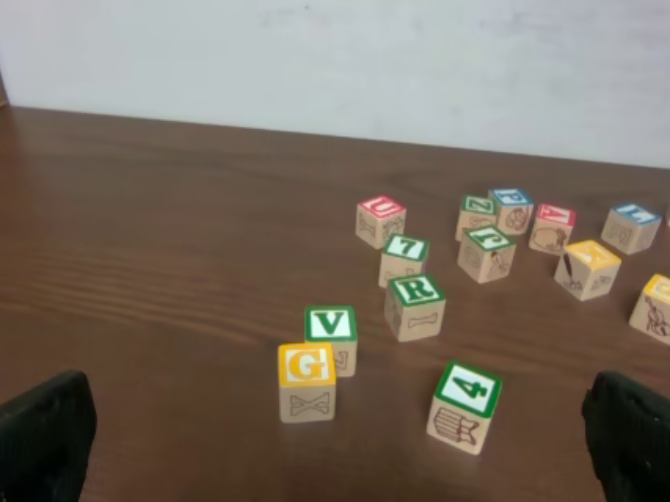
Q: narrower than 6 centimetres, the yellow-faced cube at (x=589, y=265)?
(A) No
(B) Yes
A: B
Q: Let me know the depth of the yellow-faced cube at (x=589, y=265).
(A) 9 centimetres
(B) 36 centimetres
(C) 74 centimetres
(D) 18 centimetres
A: B
